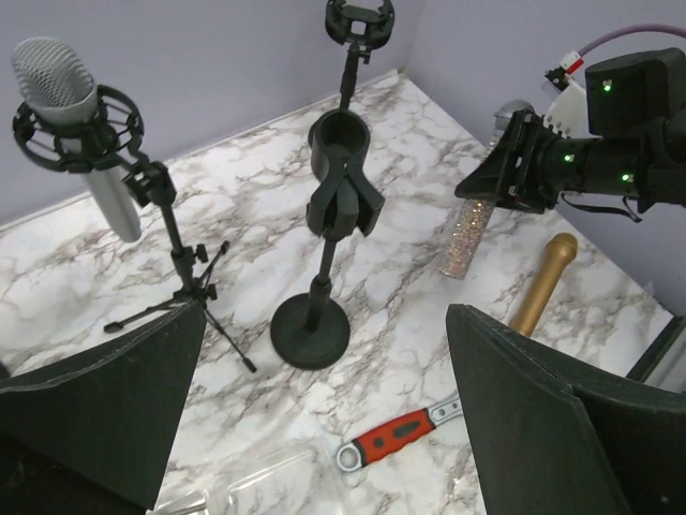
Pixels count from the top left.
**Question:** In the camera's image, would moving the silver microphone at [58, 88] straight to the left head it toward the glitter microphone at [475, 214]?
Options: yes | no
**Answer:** no

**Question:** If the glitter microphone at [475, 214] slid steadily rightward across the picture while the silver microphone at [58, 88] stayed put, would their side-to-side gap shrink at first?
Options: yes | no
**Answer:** no

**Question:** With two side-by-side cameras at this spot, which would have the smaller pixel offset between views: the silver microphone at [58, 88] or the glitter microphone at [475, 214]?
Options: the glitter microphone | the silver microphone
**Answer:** the glitter microphone

